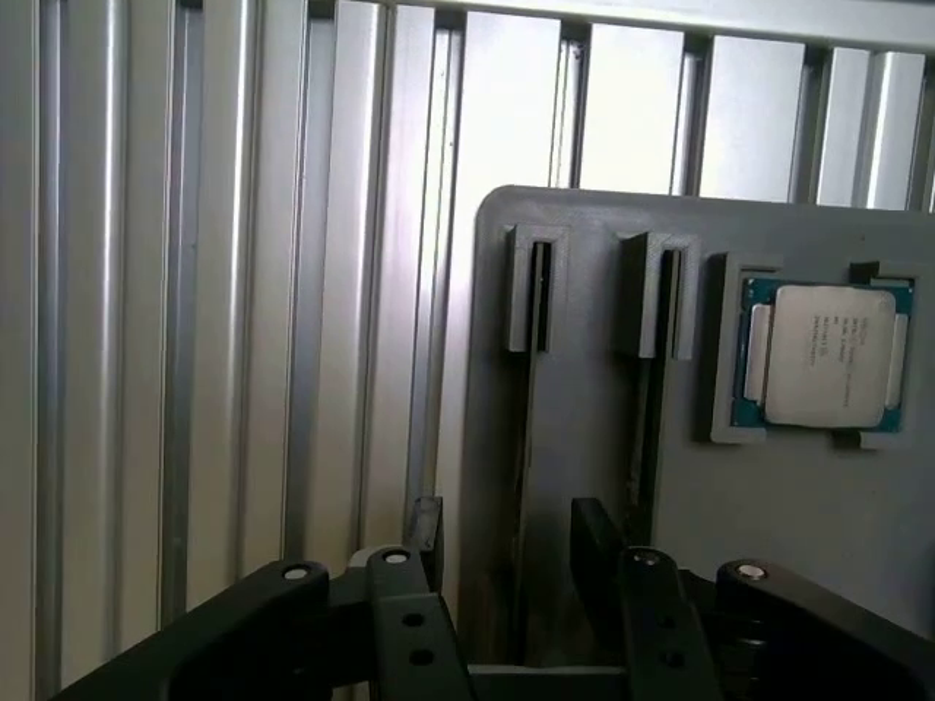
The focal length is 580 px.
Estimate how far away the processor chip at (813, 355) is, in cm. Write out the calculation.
Real span ≈ 5.1 cm
Edges: (741, 351), (902, 360)
Apparent span = √((902 - 741)² + (360 - 351)²) = 161 px
Depth = focal length × real span / apparent span = 580 × 5.1 / 161 = 18.4 cm
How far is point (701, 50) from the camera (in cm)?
18.4
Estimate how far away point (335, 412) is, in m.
0.18
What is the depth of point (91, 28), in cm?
17.3
